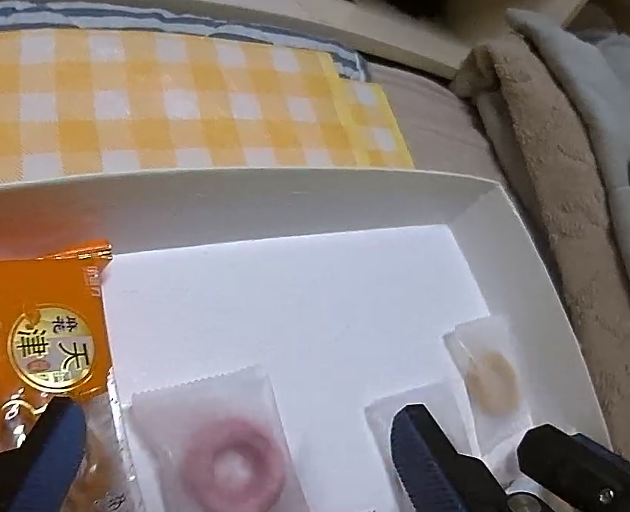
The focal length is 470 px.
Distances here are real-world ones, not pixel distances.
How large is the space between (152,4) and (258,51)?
0.261 feet

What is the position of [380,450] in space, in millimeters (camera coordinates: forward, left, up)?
(180, -28, -76)

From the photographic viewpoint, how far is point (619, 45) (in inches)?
20.34

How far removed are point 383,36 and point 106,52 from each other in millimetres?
274

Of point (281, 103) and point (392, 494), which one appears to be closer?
point (392, 494)

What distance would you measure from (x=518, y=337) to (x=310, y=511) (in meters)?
0.164

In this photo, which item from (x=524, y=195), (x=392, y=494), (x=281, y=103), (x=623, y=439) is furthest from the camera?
(x=524, y=195)

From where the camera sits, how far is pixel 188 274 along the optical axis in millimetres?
173

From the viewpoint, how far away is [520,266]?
257mm

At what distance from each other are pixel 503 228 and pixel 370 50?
0.689 feet

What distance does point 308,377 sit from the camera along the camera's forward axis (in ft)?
0.590

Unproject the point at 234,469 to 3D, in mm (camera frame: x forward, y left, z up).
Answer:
(145, 24, -69)

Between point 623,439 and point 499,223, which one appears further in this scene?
point 623,439

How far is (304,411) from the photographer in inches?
6.75

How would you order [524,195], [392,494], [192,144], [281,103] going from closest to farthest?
[392,494] → [192,144] → [281,103] → [524,195]

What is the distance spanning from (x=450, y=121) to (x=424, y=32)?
12.9 cm

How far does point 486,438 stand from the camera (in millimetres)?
217

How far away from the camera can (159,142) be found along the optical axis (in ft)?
0.641

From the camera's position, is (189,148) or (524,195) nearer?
(189,148)

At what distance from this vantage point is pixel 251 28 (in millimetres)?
275

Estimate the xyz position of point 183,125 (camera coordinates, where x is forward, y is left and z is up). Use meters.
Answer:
(0.205, 0.057, 0.059)

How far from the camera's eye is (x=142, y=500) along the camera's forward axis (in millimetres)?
125
